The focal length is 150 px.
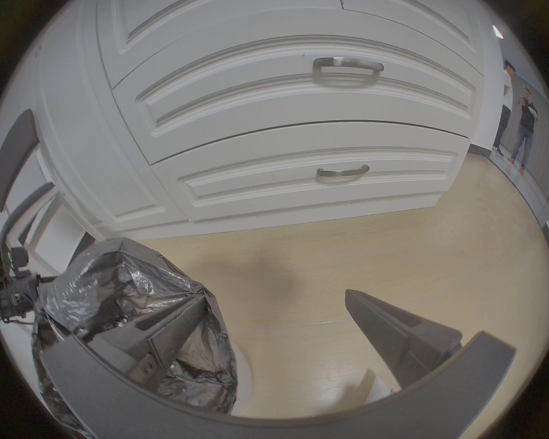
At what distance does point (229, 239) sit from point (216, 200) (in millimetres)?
134

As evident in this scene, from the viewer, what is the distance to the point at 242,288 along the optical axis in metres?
0.321

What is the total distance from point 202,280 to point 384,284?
1.430 ft

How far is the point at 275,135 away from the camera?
8.93 inches

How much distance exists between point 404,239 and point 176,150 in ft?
1.877

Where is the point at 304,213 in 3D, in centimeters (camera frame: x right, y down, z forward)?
(7.9, -1.7, 37.7)

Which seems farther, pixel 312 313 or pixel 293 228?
pixel 293 228

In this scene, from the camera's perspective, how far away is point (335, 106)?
0.613 ft

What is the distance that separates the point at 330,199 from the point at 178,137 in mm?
340

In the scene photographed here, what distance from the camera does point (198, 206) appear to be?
345 mm

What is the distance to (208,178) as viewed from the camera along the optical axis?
0.289 meters

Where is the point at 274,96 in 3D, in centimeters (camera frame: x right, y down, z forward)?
(0.0, -18.3, 18.0)

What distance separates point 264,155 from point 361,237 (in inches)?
12.10

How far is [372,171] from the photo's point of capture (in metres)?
0.269

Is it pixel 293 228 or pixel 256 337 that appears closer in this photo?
pixel 256 337

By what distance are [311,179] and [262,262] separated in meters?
0.225

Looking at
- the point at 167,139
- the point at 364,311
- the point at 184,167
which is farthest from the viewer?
the point at 184,167

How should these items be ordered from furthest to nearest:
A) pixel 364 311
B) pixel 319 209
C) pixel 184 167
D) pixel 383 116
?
pixel 319 209
pixel 184 167
pixel 383 116
pixel 364 311

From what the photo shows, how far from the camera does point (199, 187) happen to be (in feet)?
0.994

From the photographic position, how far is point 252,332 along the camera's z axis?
0.253m

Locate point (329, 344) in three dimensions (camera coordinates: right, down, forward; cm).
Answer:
(10.3, 23.1, 21.5)

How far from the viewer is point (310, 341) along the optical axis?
0.226m

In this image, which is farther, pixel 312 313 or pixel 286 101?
pixel 312 313
